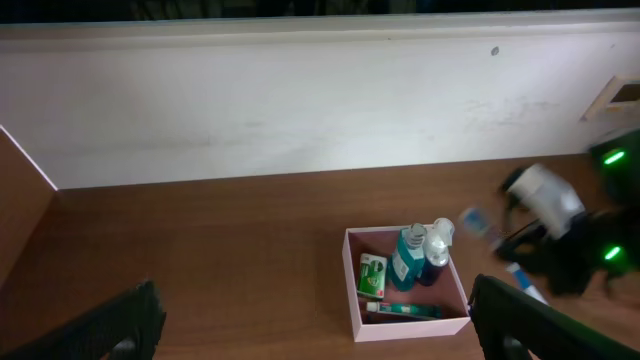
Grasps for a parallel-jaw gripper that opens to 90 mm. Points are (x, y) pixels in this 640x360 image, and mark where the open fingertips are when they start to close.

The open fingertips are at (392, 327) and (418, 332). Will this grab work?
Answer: No

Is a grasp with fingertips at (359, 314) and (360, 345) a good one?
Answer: No

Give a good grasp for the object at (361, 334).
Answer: [[401, 316], [408, 343]]

